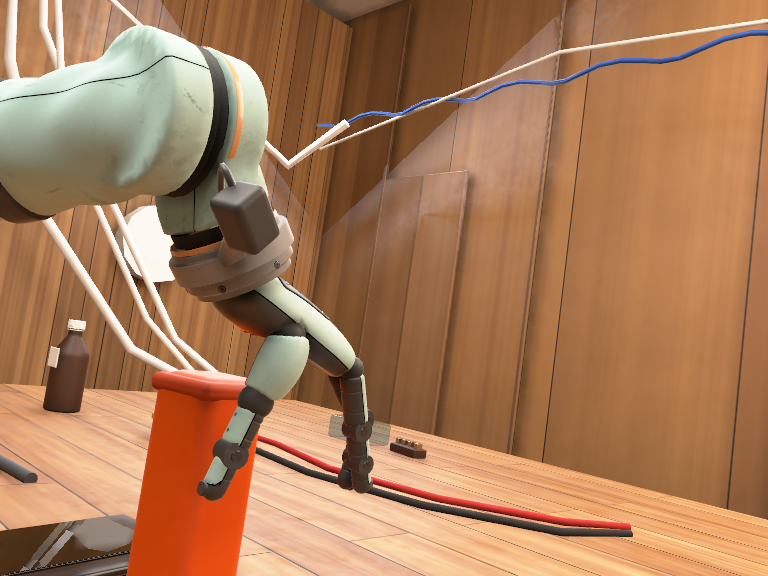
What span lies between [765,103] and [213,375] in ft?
5.636

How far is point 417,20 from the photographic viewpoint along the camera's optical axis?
103.09 inches

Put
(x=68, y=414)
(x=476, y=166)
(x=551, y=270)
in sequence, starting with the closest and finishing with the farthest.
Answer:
(x=68, y=414)
(x=551, y=270)
(x=476, y=166)

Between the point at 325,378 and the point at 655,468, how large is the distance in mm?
1321

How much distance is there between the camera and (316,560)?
0.650m

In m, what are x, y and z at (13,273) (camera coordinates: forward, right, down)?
(1.990, -1.096, -0.043)

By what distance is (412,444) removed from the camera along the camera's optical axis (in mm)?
1371

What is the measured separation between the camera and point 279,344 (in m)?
0.351

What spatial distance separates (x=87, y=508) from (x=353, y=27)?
8.453 feet

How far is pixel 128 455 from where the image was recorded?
100.5 centimetres

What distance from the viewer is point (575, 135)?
2039mm

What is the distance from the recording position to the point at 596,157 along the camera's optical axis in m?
1.977

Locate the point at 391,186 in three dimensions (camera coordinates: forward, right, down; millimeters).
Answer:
(2534, 28, -382)

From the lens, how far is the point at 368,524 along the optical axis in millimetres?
808

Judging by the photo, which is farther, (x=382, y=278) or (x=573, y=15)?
(x=382, y=278)

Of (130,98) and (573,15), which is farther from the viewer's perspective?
(573,15)

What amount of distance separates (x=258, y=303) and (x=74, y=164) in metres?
0.108

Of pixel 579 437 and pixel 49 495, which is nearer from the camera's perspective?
pixel 49 495

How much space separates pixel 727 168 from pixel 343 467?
5.348 feet

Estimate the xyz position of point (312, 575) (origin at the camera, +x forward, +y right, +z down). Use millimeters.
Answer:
(608, -65, 260)

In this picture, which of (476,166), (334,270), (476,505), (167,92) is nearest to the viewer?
(167,92)

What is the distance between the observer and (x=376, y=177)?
2.637m

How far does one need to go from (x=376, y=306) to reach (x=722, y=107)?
128.7 centimetres
